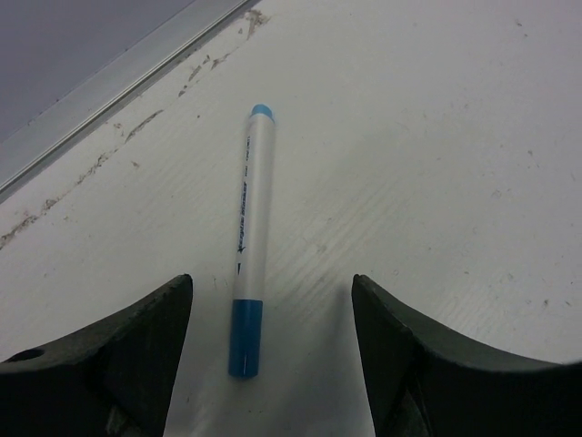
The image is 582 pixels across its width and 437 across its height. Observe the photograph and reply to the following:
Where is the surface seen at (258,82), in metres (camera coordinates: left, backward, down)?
(0.020, -0.184, -0.072)

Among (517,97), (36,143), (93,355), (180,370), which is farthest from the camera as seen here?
(517,97)

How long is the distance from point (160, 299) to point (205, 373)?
0.162ft

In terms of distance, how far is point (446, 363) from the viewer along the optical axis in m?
0.067

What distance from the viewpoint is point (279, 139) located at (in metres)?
0.176

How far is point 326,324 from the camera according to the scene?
0.508 feet

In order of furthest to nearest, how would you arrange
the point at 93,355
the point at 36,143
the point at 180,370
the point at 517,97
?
the point at 517,97, the point at 36,143, the point at 180,370, the point at 93,355

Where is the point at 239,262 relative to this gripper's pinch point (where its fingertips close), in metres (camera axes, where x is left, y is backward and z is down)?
(0.017, -0.006, -0.006)

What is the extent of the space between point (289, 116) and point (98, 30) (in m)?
0.101

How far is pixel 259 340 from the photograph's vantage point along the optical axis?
148mm

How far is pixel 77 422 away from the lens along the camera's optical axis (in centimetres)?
6.7

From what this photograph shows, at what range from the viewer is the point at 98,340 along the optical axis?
0.083m

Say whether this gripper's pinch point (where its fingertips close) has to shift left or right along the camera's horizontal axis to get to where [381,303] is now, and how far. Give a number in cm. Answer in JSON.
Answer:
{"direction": "right", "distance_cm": 3.5}

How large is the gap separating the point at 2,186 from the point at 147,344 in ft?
0.394

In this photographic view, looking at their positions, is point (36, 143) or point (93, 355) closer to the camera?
point (93, 355)

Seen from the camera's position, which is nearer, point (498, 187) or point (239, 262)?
point (239, 262)

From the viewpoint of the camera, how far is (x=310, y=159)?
17.5 centimetres

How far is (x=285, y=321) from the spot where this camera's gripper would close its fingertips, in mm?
20

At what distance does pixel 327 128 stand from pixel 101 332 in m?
0.135

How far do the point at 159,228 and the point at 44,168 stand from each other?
62 mm

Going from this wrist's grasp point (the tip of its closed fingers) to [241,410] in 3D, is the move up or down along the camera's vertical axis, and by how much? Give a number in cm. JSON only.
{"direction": "down", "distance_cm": 5.2}

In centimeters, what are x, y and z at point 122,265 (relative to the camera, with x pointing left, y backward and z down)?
(7.6, -15.4, 1.9)

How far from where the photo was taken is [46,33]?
16.0 cm

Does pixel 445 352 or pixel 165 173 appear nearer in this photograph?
pixel 445 352

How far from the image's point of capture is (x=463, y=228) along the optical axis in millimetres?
172

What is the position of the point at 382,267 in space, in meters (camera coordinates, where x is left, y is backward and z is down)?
(-0.040, -0.164, 0.021)

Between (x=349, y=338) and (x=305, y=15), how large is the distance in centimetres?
17.4
